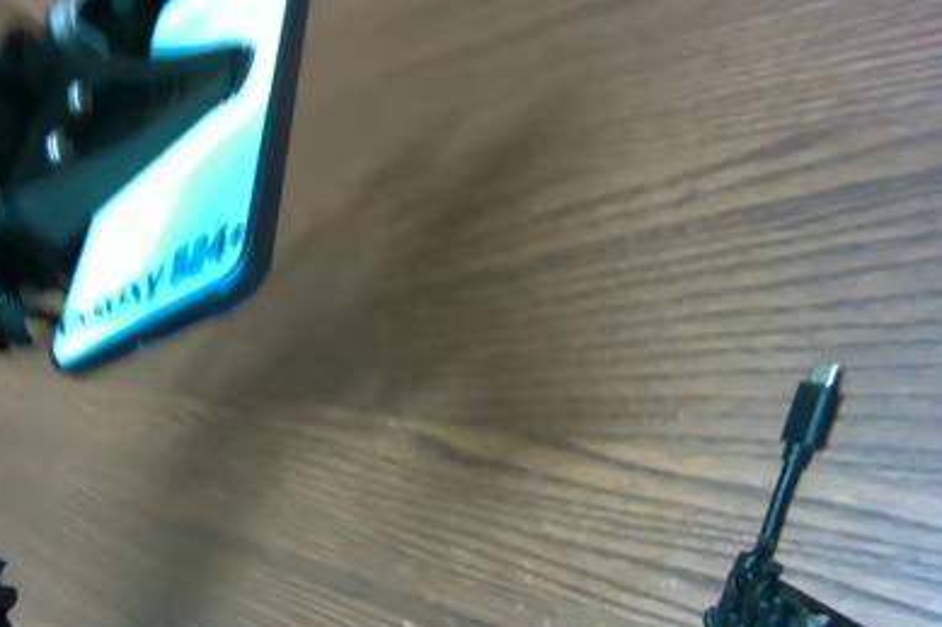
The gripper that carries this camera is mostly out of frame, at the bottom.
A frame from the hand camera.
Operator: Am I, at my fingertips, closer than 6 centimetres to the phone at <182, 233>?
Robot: No
